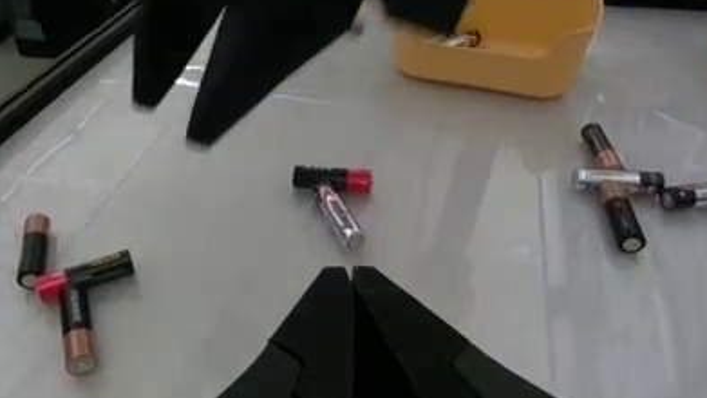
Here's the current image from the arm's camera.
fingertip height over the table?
144 millimetres.

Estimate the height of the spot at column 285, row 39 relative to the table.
135 millimetres.

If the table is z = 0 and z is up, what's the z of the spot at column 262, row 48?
133 millimetres.

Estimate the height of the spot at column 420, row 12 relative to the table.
154 millimetres.

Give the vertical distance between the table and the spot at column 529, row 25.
25 millimetres.

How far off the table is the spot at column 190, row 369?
0 millimetres.

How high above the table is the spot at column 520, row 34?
17 millimetres.

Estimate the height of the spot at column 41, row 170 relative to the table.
0 millimetres.

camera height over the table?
227 millimetres.

